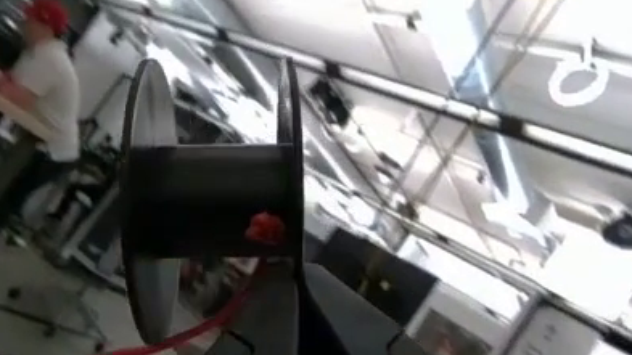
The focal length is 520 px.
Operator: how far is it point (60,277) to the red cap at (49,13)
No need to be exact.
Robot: 2.0m
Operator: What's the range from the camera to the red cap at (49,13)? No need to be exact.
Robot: 2.5m
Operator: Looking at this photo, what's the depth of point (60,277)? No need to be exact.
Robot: 3.6m
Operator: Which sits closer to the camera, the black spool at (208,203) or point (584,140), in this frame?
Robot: The black spool at (208,203)
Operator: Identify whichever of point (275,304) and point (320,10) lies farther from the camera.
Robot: Point (320,10)
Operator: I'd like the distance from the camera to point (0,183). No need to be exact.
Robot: 2.4m
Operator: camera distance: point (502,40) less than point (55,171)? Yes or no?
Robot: No
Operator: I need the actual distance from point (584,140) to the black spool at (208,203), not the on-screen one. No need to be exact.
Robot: 2.6m
